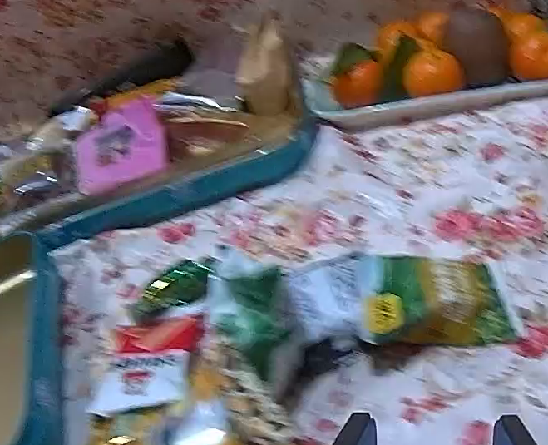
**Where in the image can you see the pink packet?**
[120, 147]

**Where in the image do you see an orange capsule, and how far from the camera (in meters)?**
not in frame

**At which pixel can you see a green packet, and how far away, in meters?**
[440, 301], 0.24 m

